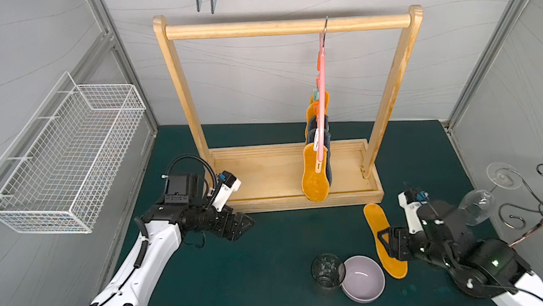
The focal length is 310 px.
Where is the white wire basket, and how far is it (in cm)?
(87, 132), 77.6 cm
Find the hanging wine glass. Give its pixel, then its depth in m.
(503, 175), 0.680 m
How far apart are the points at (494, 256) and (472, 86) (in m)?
0.799
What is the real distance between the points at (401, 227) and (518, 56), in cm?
67.7
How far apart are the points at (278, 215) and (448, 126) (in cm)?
78.9
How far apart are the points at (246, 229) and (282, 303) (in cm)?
23.6
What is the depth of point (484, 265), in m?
0.489
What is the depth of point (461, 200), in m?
0.783
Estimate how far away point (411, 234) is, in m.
0.652
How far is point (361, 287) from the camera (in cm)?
82.2
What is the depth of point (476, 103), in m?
1.122
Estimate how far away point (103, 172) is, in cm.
64.8
